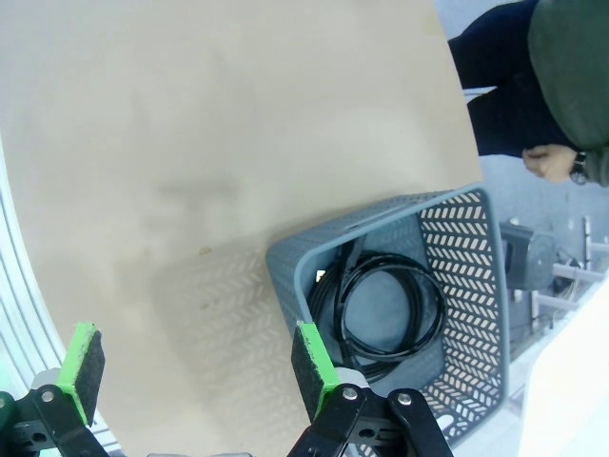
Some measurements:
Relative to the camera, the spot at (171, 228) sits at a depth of 33.3cm.
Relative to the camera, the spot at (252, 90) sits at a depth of 34.7cm.
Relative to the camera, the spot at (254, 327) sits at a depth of 37.1cm.
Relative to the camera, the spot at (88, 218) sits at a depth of 30.2cm.
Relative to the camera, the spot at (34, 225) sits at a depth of 28.1cm.
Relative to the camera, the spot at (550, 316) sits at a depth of 174.4cm.
